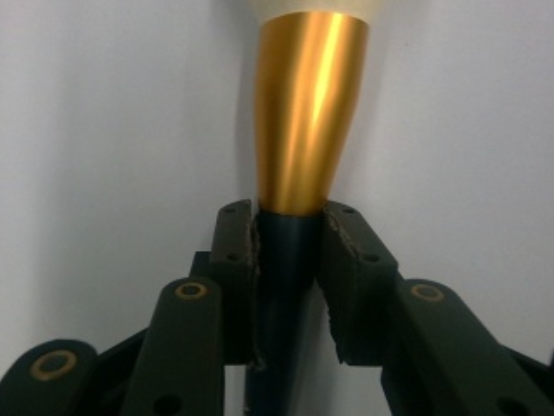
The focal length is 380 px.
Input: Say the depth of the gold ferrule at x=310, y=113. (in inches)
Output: 3.3 in
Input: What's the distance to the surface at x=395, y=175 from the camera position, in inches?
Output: 4.5 in
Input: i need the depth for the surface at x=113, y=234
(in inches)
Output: 4.7 in
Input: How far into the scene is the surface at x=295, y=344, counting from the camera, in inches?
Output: 3.7 in
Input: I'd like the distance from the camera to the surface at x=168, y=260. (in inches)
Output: 4.7 in
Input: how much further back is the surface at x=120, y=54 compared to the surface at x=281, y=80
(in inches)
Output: 1.2 in
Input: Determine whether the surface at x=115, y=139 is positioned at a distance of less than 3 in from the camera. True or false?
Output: false
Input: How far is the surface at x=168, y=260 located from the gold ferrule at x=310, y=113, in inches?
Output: 2.6 in
